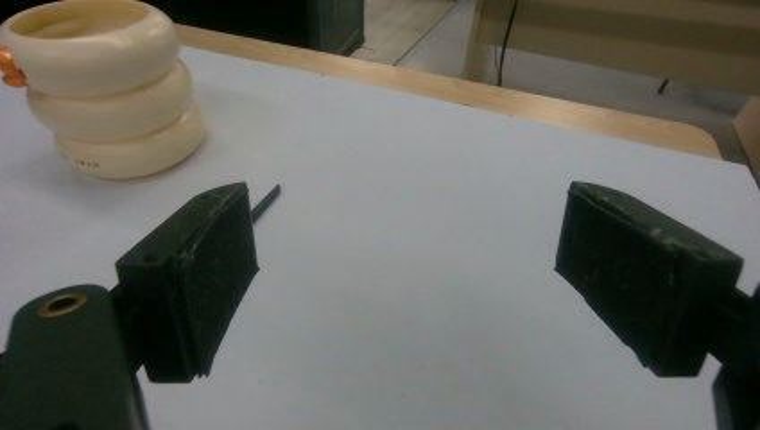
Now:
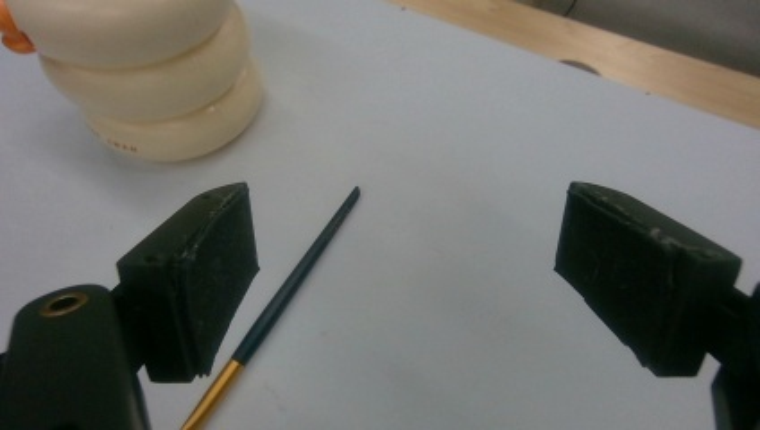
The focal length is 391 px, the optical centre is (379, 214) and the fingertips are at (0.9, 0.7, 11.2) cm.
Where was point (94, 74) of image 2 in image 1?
[68, 102]
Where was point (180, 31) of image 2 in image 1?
[136, 69]
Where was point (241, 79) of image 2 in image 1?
[186, 116]
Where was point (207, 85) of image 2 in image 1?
[157, 113]
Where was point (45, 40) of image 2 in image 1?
[35, 74]
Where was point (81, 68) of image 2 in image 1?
[58, 98]
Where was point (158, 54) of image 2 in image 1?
[119, 85]
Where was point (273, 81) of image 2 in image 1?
[213, 122]
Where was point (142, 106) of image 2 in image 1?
[105, 126]
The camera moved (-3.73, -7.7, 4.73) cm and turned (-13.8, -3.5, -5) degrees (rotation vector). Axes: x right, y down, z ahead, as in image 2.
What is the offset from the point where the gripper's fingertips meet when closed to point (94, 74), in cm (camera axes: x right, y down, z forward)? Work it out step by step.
Match in image 1: (68, 102)
Lens distortion: small
Corrected for the turn = (68, 102) rotated by (13.8, 3.5, 5) degrees = (89, -30)
Shift in y = -30 − 74 = -104 px
Pixels from centre = -30 − 214 = -244 px
Depth = (focal length × move down − pixels from centre × move ahead) ÷ shift = (391 × (-7.7) − (-244) × 4.73) ÷ (-104) = (-3010.7 − (-1154.12)) ÷ (-104) = -1856.58 ÷ (-104) = 17.9 cm
Right of the camera ≈ -13.2 cm
Down from the camera ≈ -6.5 cm
Offset = (right, down, depth) − fingertips = (-13.2, -6.5, 17.9) − (0.9, 0.7, 11.2) = (-14.1, -7.2, 6.7) cm
Between the fingers? no
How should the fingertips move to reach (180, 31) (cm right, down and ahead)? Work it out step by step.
Match in image 1: (136, 69)
Lens distortion: small
Corrected for the turn = (136, 69) rotated by (13.8, 3.5, 5) degrees = (157, -66)
Shift in y = -66 − 31 = -97 px
Pixels from centre = -66 − 214 = -280 px
Depth = (focal length × move down − pixels from centre × move ahead) ÷ shift = (391 × (-7.7) − (-280) × 4.73) ÷ (-97) = (-3010.7 − (-1324.4)) ÷ (-97) = -1686.3 ÷ (-97) = 17.4 cm
Right of the camera ≈ -9.0 cm
Down from the camera ≈ -8.3 cm
Offset = (right, down, depth) − fingertips = (-9.0, -8.3, 17.4) − (0.9, 0.7, 11.2) = (-9.9, -9.0, 6.2) cm
Between the fingers? no
